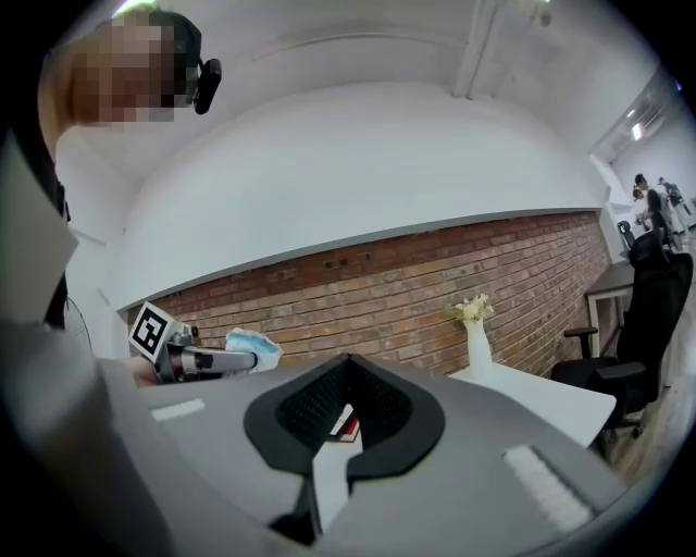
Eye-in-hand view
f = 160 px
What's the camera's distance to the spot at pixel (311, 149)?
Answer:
790 mm
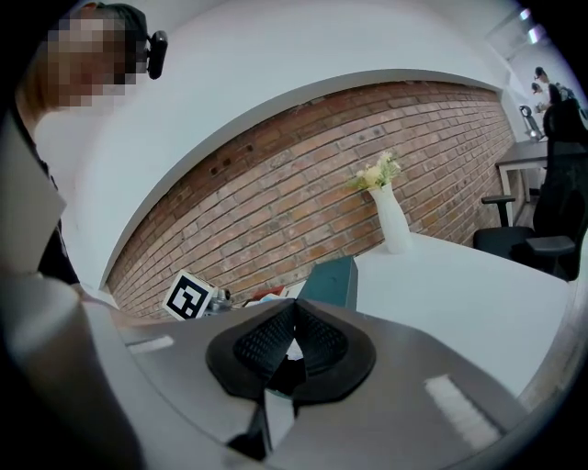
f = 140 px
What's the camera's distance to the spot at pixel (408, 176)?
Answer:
506 mm
